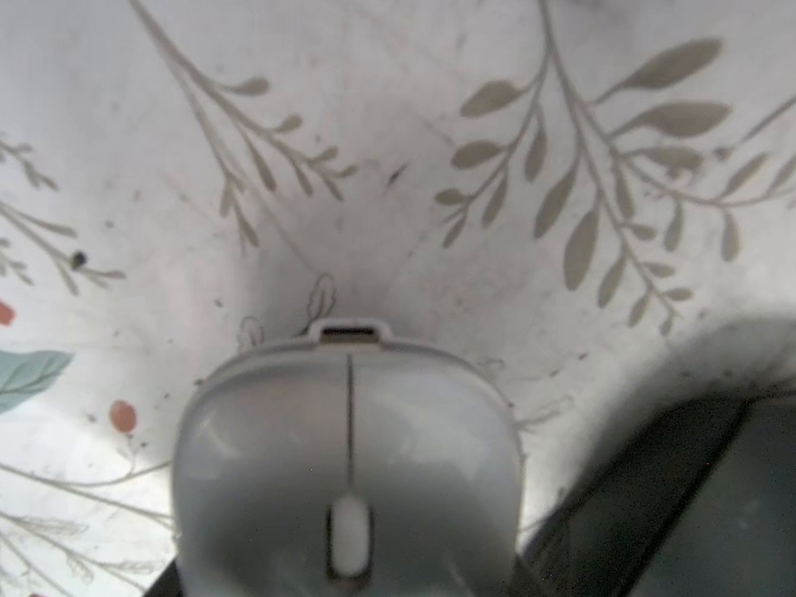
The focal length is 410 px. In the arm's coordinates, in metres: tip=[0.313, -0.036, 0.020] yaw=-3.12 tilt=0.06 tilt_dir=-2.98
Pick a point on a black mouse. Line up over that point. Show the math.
Black mouse: pixel (744, 527)
Where the gripper would land: (336, 521)
Offset right in the image ≈ 0.075 m
Offset up in the image ≈ 0.020 m
Image right, in the arm's axes = (cos(yaw), sin(yaw)) = (cos(-3.12), sin(-3.12)) = (-1.000, -0.022)
Image up, in the arm's axes = (-sin(yaw), cos(yaw)) = (0.022, -1.000)
Move = offset right · image right + offset up · image up = 0.075 · (-1.000, -0.022) + 0.020 · (0.022, -1.000) = (-0.075, -0.022) m
Target = tip + move = (0.313, -0.036) + (-0.075, -0.022) = (0.238, -0.058) m
Length of the move = √((-0.075)² + (-0.022)²) = 0.078 m
Lined up before the move (within 0.02 m)? 0.078 ≥ 0.02, so no
